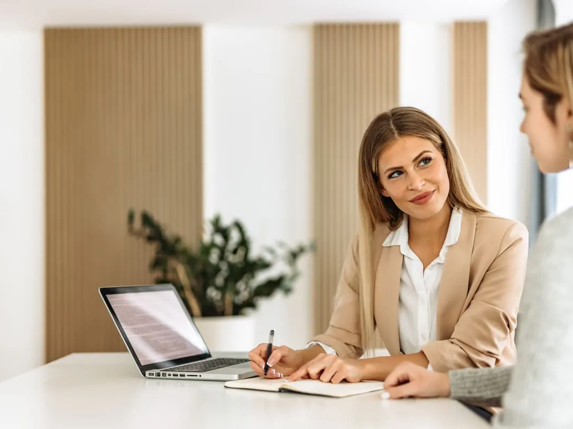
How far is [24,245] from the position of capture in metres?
5.24

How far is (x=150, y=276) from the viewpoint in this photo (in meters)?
5.13

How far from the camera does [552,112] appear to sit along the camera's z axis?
1050mm

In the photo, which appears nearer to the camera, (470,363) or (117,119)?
(470,363)

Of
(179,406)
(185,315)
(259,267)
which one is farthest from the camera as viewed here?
(259,267)

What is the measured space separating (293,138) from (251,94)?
0.46 m

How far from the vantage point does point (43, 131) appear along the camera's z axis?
17.3ft

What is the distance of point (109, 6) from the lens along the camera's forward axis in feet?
15.5

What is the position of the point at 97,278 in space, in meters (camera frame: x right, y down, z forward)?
(-1.41, 0.48, 5.21)

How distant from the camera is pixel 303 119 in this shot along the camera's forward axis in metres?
5.21

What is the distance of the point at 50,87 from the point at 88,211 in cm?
97

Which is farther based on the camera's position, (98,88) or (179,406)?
(98,88)

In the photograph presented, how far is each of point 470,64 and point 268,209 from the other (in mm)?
1819

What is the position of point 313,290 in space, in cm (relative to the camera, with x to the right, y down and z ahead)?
(20, 56, 513)

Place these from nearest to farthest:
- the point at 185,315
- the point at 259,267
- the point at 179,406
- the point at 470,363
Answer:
1. the point at 179,406
2. the point at 470,363
3. the point at 185,315
4. the point at 259,267

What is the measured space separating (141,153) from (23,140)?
92 cm

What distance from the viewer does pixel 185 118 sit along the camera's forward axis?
516 cm

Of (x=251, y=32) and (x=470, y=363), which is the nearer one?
(x=470, y=363)

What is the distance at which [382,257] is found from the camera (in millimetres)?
2012

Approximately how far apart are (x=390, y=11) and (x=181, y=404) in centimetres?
407

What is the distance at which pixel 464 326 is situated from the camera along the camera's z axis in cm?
169

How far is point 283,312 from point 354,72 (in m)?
1.85

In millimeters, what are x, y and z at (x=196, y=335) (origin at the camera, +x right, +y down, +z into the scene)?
(-268, 360, 2073)
